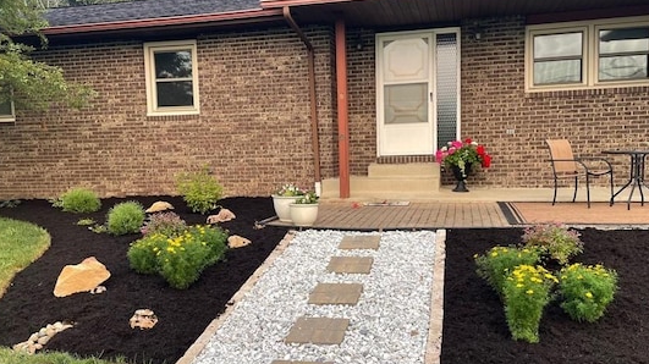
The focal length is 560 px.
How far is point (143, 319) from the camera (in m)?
4.13
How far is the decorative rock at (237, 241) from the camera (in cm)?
553.5
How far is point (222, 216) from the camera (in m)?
6.56
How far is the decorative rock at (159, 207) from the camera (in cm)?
749.6
